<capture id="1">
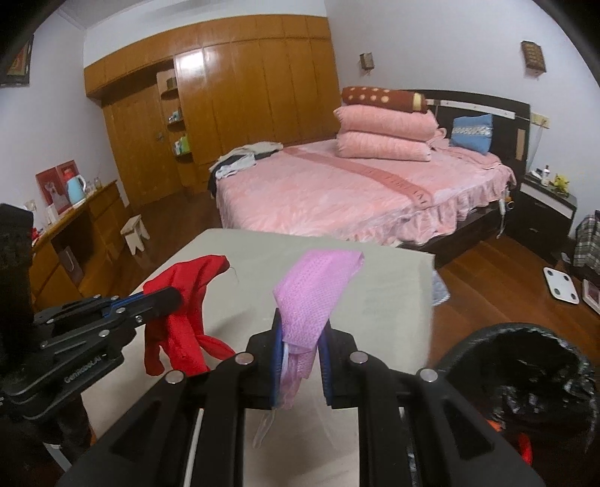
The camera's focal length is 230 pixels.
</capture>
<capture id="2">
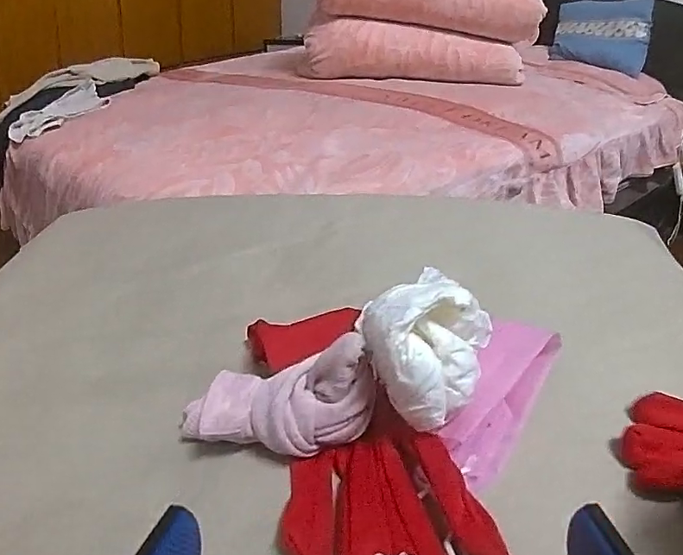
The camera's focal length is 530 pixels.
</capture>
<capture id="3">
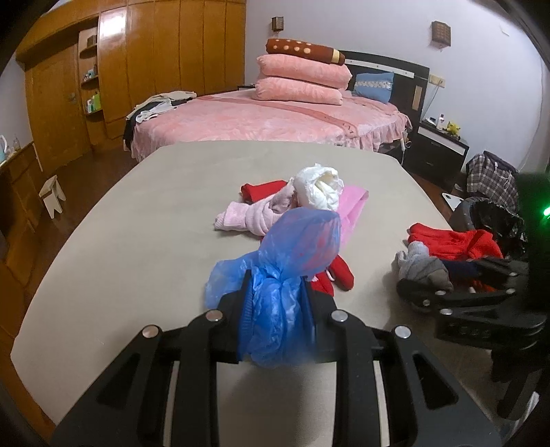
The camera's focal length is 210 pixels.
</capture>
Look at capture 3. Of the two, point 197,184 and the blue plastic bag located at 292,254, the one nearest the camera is the blue plastic bag located at 292,254.
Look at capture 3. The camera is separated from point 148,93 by 205 centimetres.
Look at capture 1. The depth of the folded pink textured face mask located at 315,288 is 10 centimetres.
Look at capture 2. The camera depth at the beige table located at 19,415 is 24 centimetres.
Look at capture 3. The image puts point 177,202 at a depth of 27 centimetres.
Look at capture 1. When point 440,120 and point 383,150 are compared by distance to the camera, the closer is point 383,150.
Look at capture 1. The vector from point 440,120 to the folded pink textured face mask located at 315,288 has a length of 242 centimetres.
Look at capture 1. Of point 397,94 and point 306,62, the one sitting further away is point 306,62.
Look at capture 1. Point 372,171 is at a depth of 105 centimetres.
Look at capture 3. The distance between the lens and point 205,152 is 40 centimetres.
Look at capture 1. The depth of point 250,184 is 110 centimetres.
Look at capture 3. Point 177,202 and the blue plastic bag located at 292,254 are 23 centimetres apart.
